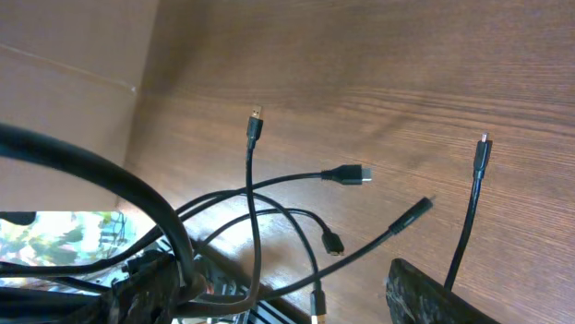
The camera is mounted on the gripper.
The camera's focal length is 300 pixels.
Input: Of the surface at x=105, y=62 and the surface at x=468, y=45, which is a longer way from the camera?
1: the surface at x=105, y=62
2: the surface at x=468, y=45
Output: 1
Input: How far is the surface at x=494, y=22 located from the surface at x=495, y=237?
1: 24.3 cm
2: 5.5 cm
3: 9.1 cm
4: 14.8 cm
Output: 1
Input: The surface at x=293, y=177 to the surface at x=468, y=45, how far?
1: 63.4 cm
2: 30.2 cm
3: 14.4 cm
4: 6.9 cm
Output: 2
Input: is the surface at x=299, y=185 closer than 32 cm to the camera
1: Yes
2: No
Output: 2
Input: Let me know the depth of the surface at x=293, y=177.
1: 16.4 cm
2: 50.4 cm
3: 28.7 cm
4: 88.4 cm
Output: 2
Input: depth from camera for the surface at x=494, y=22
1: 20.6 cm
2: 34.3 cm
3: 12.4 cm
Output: 2
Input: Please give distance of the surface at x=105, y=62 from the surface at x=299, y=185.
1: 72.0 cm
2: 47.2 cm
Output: 1
